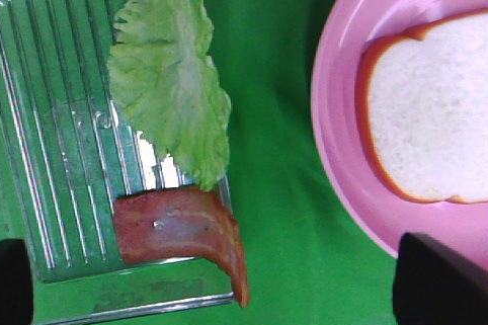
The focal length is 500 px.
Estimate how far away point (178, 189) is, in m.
0.296
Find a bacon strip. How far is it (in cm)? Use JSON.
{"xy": [179, 222], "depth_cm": 29.7}
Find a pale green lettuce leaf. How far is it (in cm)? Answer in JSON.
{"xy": [168, 95], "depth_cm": 28.1}
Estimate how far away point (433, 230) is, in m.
0.290
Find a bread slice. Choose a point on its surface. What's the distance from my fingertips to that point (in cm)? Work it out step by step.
Where the fingertips would meet: at (212, 271), depth ≈ 12.1 cm
Bread slice: at (448, 88), depth ≈ 26.5 cm
Ahead = object depth − fingertip depth = 26.5 − 12.1 = 14.4 cm
Right of the fingertips ≈ 12.4 cm
Down from the fingertips ≈ -5.9 cm
Total distance = √(ahead² + right² + down²) = √(14.4² + 12.4² + (-5.9)²) = 19.9 cm
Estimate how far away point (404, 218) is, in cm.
28.8
